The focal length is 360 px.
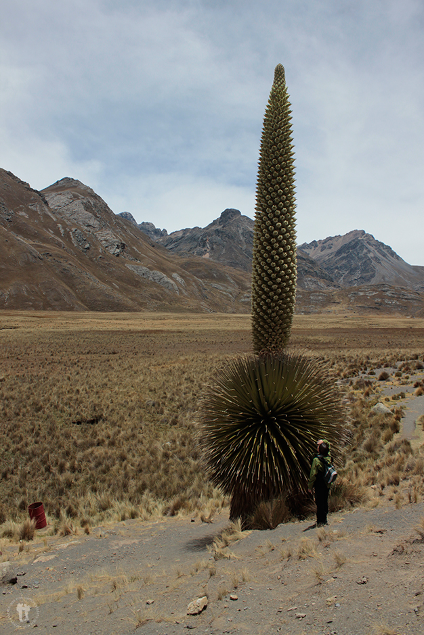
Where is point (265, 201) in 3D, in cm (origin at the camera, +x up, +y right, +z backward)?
(156, 73, -488)

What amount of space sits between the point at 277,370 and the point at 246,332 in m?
55.8

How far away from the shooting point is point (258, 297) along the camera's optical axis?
4.89 m

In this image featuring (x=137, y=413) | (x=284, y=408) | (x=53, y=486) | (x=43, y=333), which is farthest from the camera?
(x=43, y=333)

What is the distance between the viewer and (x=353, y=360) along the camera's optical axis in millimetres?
26047

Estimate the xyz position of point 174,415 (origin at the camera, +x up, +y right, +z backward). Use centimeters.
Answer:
(-425, -163, -1565)

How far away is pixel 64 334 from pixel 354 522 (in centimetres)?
5209

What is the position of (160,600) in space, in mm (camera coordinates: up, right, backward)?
(-3418, -624, -4355)

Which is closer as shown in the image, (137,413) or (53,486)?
(53,486)

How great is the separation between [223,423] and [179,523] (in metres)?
3.31

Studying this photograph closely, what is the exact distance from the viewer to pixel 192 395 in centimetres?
1825

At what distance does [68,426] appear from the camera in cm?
1432

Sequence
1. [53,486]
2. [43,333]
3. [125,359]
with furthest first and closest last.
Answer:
[43,333], [125,359], [53,486]

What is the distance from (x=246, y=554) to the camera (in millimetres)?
5180

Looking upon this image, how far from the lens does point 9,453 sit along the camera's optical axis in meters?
11.7

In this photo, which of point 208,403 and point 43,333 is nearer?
point 208,403

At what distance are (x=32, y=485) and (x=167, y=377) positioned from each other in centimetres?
1223

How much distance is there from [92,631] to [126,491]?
6.03 meters

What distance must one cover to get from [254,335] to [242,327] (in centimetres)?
6972

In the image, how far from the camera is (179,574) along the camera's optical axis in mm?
5035

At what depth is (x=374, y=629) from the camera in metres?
2.80

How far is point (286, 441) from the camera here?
556 centimetres

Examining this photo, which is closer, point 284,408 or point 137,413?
point 284,408
